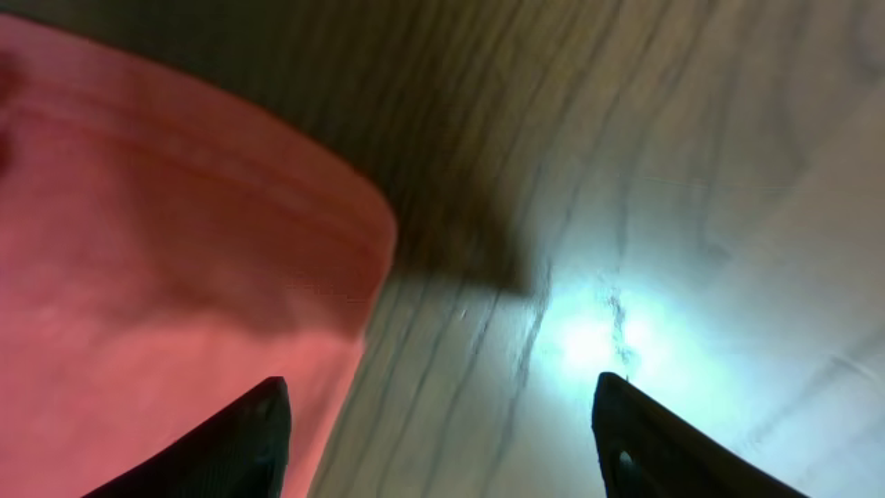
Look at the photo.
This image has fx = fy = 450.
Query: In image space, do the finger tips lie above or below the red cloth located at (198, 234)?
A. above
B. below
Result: B
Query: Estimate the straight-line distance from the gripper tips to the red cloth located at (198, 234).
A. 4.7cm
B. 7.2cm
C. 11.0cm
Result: B
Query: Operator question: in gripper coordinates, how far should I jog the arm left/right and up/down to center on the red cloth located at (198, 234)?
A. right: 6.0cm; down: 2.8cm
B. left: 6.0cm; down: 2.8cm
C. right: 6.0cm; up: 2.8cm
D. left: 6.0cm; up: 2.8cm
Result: D
